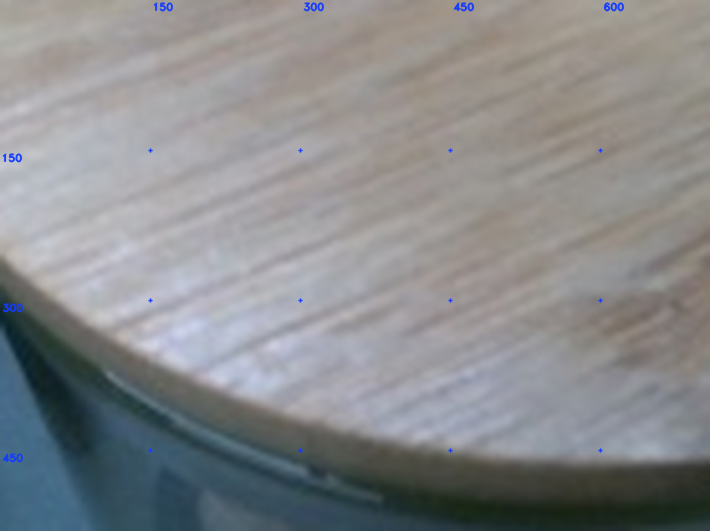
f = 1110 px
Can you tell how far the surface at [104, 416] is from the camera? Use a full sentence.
From the viewpoint of this photo, the surface at [104, 416] is 2in away.
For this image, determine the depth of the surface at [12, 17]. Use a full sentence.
The surface at [12, 17] sits 2in from the camera.
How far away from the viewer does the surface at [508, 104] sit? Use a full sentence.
The camera depth at the surface at [508, 104] is 2in.
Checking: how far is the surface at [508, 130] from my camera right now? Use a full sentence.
The camera depth at the surface at [508, 130] is 2in.
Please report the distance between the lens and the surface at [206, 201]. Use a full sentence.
The image puts the surface at [206, 201] at a depth of 2in.
